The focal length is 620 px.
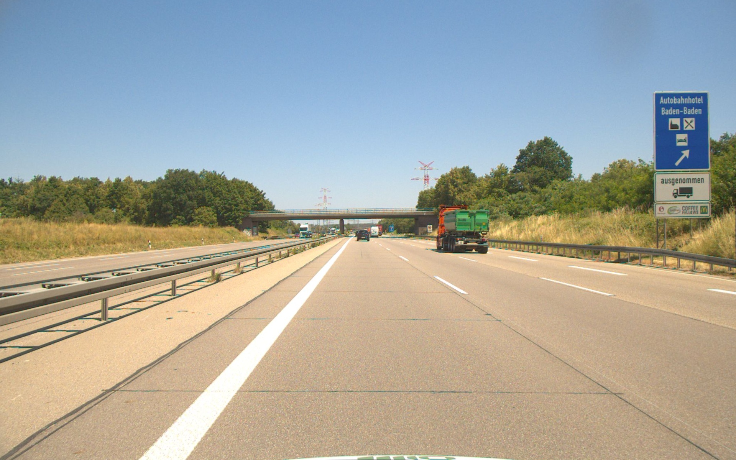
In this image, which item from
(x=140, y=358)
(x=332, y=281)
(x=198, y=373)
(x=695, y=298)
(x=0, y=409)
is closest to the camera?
(x=0, y=409)

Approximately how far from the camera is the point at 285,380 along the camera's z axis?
6.34m

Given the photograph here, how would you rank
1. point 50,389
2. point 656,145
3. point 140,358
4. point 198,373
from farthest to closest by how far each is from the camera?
1. point 656,145
2. point 140,358
3. point 198,373
4. point 50,389

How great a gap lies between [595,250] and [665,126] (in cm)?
996

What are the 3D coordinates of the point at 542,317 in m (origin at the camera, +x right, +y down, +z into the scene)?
(3.08, 1.59, 11.33)

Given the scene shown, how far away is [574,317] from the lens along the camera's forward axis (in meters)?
11.4

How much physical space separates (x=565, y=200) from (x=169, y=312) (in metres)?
67.3

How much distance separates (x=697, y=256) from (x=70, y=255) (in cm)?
4782

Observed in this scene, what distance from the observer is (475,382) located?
6.30 m

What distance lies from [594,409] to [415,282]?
13368mm

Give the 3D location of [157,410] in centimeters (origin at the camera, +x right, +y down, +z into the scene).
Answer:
(-184, 149, 525)

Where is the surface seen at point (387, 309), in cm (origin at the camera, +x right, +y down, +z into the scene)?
(27, 156, 1206)

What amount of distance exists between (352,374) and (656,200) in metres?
30.4

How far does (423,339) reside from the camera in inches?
342

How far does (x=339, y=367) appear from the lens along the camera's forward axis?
6937mm

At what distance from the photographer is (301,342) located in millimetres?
8600

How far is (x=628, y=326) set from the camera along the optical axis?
402 inches

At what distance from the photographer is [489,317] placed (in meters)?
11.1

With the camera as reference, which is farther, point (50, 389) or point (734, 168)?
point (734, 168)

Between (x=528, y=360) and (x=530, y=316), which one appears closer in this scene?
(x=528, y=360)

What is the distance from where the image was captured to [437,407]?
550 cm

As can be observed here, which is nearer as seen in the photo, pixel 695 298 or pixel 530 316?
pixel 530 316

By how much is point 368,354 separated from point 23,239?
49.4m
